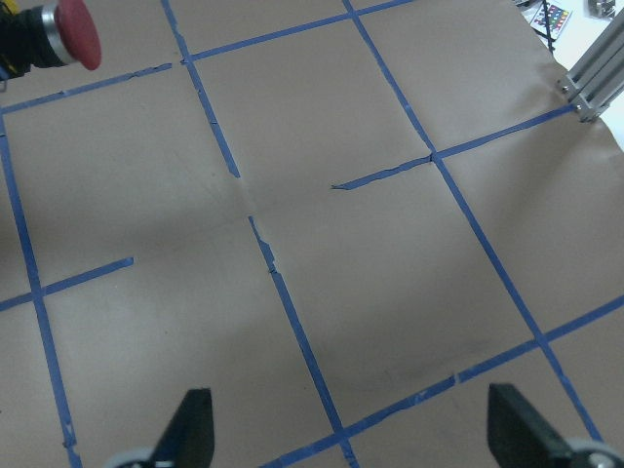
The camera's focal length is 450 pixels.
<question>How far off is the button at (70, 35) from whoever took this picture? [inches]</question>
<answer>9.0 inches.</answer>
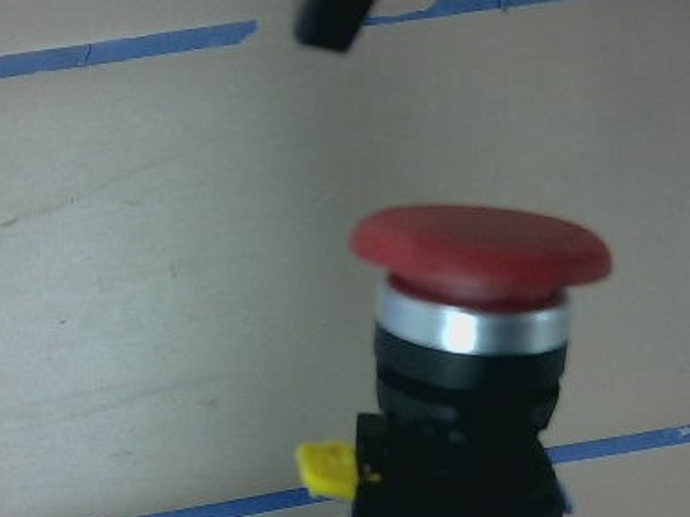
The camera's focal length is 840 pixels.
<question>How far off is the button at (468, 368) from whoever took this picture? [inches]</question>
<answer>5.2 inches.</answer>
